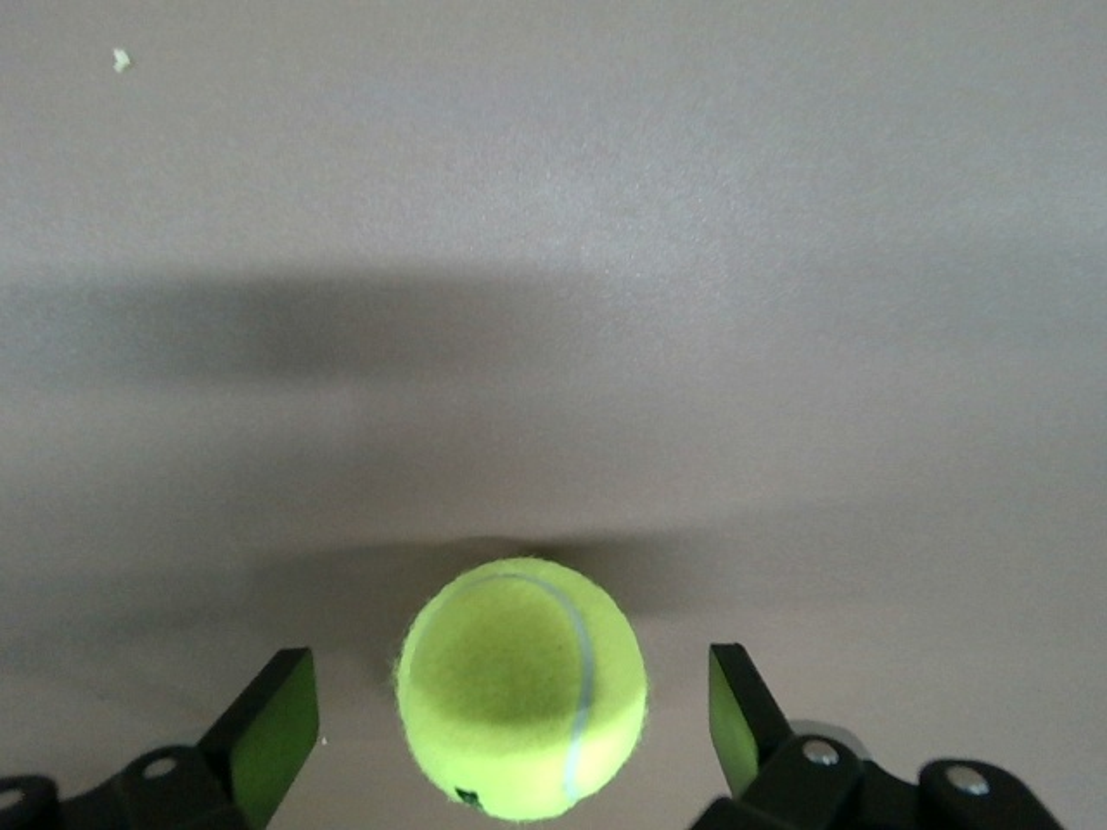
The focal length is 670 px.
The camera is 19 centimeters above the tabletop.
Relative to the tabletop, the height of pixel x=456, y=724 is 5 centimeters.
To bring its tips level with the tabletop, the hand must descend 5 centimeters.
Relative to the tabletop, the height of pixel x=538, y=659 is 5 centimeters.
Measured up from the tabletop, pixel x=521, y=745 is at 6 centimeters.
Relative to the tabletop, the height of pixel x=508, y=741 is 6 centimeters.
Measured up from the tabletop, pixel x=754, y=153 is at 0 centimeters.
